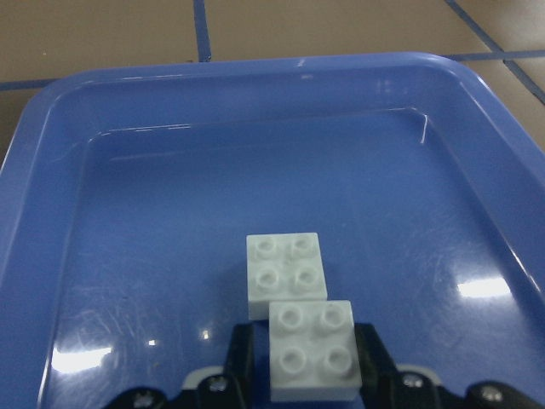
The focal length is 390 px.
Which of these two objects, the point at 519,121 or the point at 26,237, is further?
the point at 519,121

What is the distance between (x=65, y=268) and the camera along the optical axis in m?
0.184

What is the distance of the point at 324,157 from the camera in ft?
0.779

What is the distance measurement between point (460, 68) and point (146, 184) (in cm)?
20.4

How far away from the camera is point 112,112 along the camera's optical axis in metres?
0.237

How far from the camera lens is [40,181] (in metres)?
0.188

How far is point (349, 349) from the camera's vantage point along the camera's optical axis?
144 millimetres

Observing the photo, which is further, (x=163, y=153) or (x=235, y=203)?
(x=163, y=153)

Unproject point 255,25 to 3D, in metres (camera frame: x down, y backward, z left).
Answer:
(-0.153, -0.343, 0.019)

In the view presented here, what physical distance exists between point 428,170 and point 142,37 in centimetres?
24.9

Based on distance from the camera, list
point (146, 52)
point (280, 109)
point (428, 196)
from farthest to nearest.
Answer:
1. point (146, 52)
2. point (280, 109)
3. point (428, 196)

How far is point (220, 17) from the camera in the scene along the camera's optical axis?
351 millimetres

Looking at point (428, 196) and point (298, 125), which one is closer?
point (428, 196)

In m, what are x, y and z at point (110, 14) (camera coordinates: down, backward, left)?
(-0.166, -0.348, 0.148)

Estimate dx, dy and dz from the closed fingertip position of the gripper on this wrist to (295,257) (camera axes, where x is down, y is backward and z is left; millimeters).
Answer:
(-36, -9, 3)

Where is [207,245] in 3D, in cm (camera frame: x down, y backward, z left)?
(2.2, -19.5, 3.5)

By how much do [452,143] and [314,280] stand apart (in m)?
0.141

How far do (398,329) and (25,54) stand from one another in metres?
0.327

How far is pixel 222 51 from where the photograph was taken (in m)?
0.314

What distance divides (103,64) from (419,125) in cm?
23.4

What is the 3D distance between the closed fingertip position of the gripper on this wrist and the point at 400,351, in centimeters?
4.1

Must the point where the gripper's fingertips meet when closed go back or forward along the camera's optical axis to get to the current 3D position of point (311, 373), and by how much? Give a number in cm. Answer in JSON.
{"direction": "back", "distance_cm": 2.1}

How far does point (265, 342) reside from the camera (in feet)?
0.542

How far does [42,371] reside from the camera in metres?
0.155

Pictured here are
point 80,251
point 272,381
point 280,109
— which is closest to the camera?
point 272,381

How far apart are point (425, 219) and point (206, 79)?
14.8 centimetres

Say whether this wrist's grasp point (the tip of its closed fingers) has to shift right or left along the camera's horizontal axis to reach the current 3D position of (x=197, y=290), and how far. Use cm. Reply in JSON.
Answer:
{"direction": "left", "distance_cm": 4.7}
